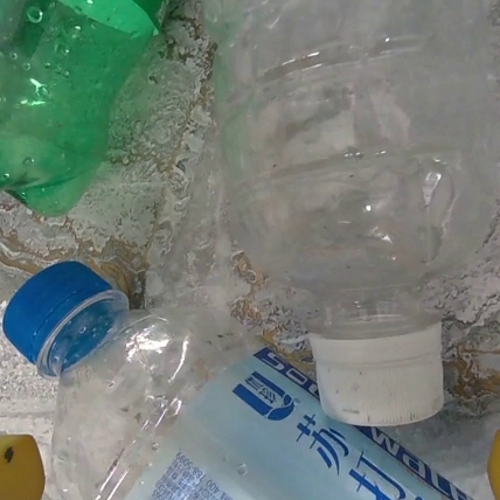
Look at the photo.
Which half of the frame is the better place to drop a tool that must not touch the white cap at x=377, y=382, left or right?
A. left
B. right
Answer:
A. left
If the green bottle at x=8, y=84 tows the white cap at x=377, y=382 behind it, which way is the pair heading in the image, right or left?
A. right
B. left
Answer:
B. left
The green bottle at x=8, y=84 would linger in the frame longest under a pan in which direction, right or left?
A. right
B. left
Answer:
B. left
